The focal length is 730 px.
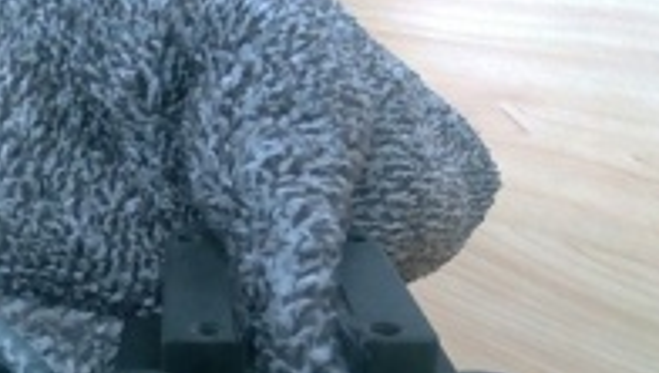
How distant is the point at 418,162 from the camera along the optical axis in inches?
4.57

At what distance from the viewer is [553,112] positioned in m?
0.304

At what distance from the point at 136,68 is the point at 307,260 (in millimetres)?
37

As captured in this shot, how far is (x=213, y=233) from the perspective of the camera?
9.3 cm

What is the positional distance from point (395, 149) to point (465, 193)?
0.061ft

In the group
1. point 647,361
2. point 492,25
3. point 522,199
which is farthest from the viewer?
point 492,25

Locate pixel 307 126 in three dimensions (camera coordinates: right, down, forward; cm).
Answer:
(-0.3, -0.8, 9.4)

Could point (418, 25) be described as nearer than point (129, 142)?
No

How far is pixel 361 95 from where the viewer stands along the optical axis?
0.104 metres

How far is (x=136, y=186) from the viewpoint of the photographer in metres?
0.098

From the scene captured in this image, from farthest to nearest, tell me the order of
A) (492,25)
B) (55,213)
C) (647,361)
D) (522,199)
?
(492,25) > (522,199) > (647,361) > (55,213)

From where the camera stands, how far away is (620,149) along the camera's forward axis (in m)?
0.283

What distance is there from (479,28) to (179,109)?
281 millimetres

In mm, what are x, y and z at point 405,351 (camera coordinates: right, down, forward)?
(8, 17, 77)

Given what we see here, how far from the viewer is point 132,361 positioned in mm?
83

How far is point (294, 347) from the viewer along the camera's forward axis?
0.078 metres

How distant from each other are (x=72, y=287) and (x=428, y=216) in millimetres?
56

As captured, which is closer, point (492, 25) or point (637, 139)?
point (637, 139)

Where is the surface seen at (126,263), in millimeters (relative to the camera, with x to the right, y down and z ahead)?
(-27, 10, 95)

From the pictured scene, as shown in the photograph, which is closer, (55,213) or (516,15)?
(55,213)

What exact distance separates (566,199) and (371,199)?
17.2 centimetres

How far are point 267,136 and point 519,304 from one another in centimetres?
16.5

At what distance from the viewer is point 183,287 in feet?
0.275
